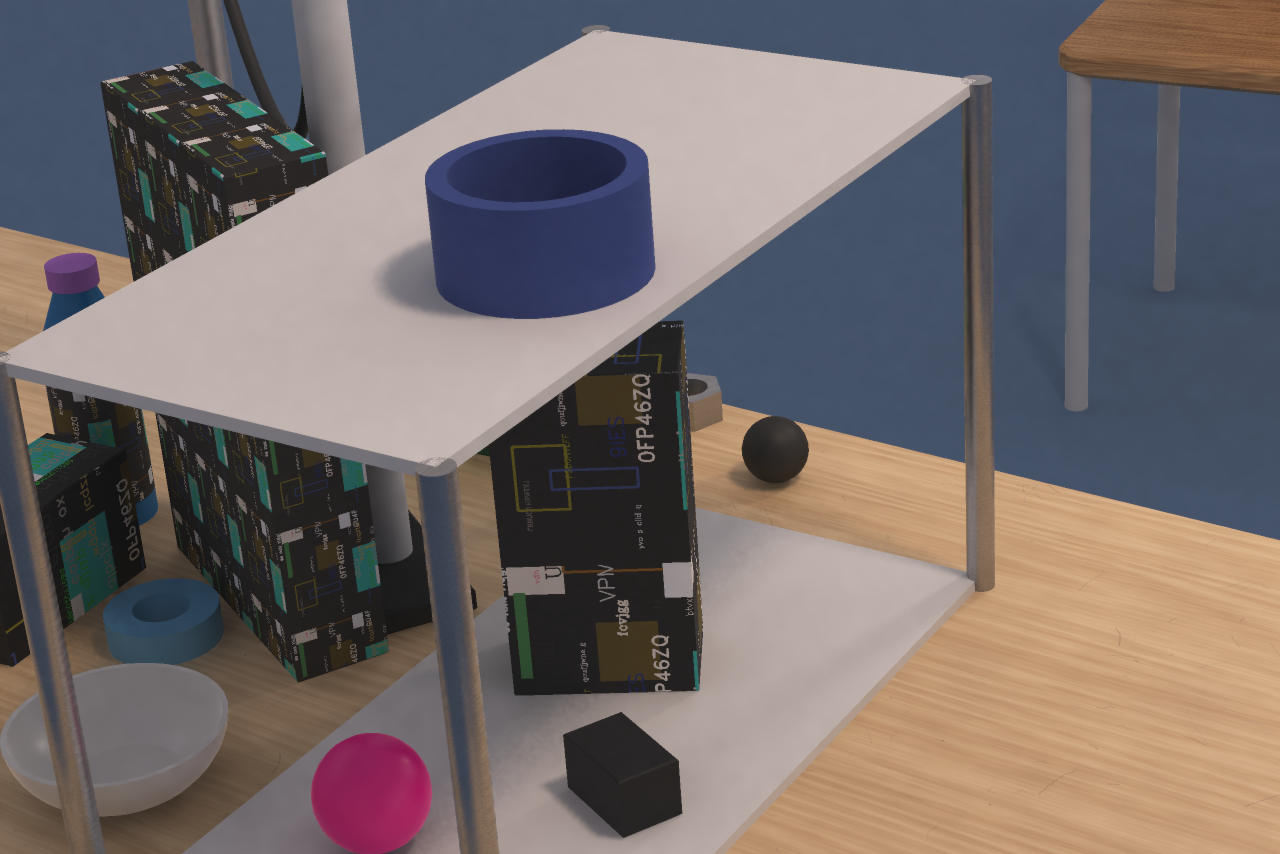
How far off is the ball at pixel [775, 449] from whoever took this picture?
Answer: 5.0 feet
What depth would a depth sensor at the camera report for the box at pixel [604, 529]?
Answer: 4.3 feet
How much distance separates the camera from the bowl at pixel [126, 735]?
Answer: 4.4 feet
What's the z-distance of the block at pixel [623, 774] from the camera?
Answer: 4.0 feet
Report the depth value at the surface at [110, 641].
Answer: 4.6 feet
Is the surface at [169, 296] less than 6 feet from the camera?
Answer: yep
